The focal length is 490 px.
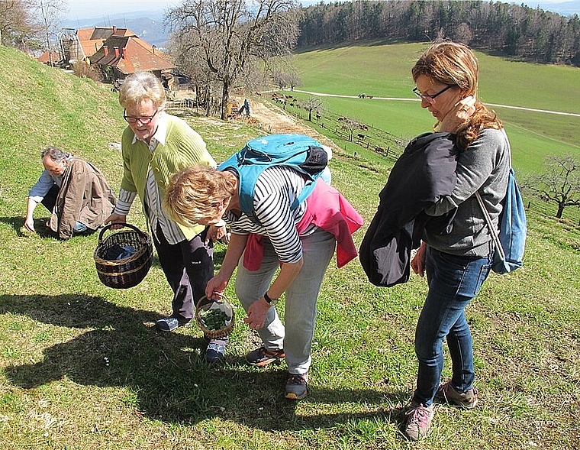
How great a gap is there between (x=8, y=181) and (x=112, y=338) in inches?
193

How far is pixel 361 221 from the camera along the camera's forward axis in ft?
10.3

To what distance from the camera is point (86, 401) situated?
130 inches

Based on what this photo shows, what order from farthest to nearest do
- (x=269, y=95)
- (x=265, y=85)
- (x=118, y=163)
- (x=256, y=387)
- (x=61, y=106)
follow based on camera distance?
(x=269, y=95), (x=265, y=85), (x=61, y=106), (x=118, y=163), (x=256, y=387)

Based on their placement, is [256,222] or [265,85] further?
[265,85]

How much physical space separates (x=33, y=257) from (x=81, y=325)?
176 centimetres

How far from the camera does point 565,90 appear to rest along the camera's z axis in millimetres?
70875

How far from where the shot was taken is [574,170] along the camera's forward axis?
1302 inches

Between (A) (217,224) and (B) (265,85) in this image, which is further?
(B) (265,85)

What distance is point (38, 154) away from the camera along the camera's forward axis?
8.97m

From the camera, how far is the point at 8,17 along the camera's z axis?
30047 mm

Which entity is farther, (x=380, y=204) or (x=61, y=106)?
(x=61, y=106)

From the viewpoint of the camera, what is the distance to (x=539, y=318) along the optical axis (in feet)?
15.5

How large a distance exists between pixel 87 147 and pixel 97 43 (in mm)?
59854

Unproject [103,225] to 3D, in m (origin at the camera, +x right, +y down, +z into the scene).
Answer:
(-2.35, 0.01, 6.17)

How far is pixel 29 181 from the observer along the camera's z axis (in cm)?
773

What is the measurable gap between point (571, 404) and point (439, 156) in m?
2.41

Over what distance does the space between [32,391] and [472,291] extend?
2.93 meters

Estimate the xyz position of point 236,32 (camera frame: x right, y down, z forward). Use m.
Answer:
(-3.02, -10.81, 27.55)

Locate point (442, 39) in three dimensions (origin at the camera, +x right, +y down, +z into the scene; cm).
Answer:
(79, -96, 253)

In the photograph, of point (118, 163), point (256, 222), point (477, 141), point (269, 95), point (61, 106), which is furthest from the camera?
point (269, 95)

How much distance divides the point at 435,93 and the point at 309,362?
2.03 meters

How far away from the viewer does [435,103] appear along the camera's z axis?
7.79 feet
